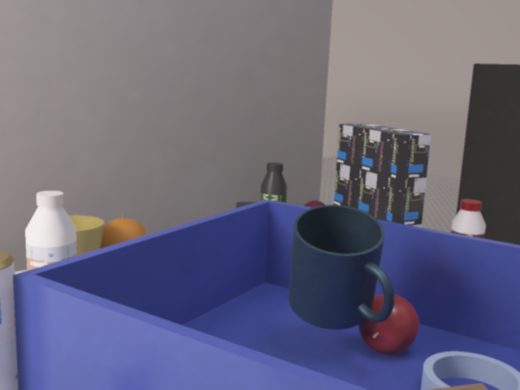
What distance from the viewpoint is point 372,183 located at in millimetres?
950

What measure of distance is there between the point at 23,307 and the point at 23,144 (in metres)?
0.443

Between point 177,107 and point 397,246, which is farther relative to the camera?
point 177,107

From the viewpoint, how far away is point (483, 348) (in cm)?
66.0

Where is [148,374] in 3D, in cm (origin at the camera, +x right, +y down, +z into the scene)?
(-8.0, 12.9, 42.2)

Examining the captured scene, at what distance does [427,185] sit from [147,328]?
5188mm

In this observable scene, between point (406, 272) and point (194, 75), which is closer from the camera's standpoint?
point (406, 272)

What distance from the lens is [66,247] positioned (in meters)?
0.694

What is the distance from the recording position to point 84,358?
18.09 inches

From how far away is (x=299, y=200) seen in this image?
1238 mm

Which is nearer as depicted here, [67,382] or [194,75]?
[67,382]

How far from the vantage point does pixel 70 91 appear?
2.955ft

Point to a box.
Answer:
(383, 171)

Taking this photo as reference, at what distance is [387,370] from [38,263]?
0.411m

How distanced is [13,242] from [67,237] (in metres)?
0.249

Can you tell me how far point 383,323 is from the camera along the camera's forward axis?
60.8cm

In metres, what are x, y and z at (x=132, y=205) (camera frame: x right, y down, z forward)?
(-0.218, 0.017, 1.002)

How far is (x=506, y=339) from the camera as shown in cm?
66.3
